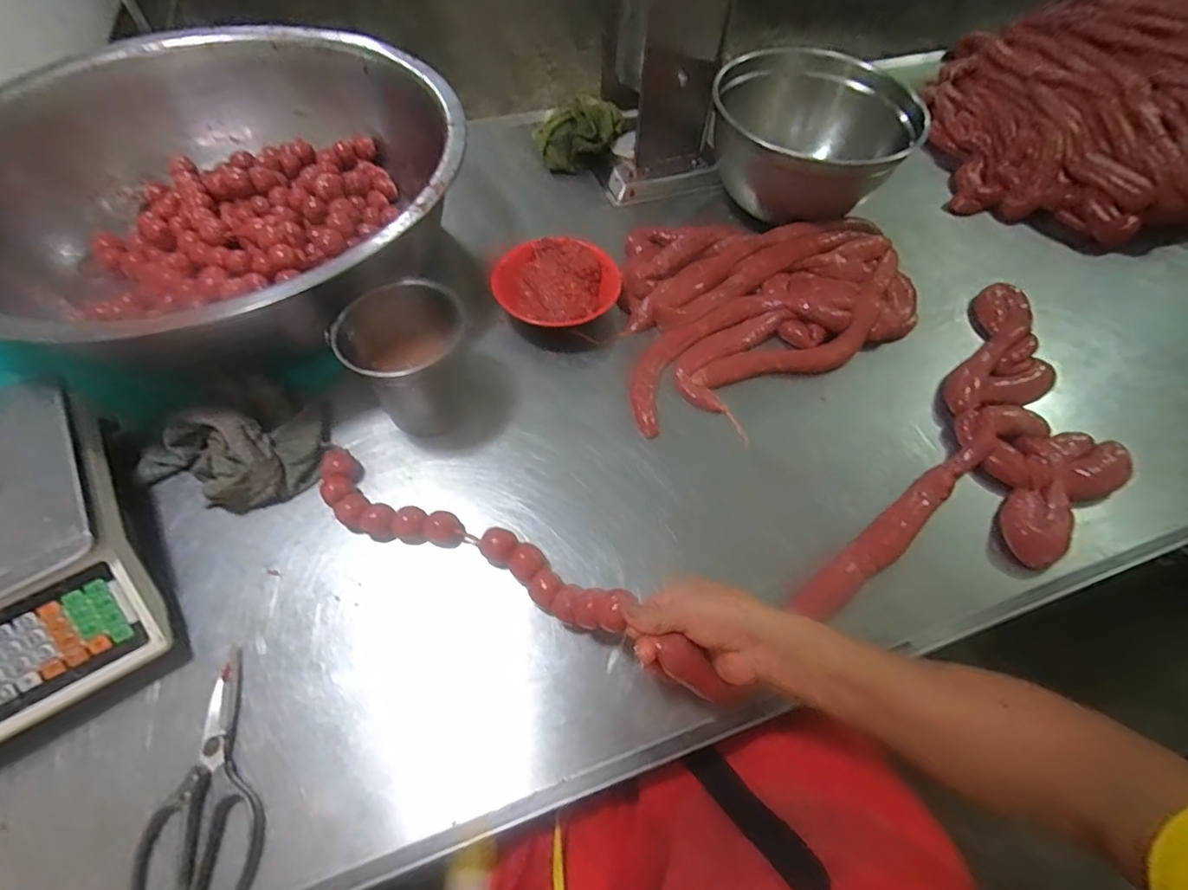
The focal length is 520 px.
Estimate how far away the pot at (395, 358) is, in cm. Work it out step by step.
Edges: (413, 278), (414, 437)
True size ≈ 18.5 cm
Size in pixels = √((414 − 413)² + (437 − 278)²) = 159 px
Depth = focal length × true size / size in pixels = 520 × 18.5 / 159 = 60.5 cm
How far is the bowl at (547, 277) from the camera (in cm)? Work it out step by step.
Edges: (489, 280), (622, 280)
True size ≈ 18.9 cm
Size in pixels = 622 − 489 = 133 px
Depth = focal length × true size / size in pixels = 520 × 18.9 / 133 = 73.9 cm
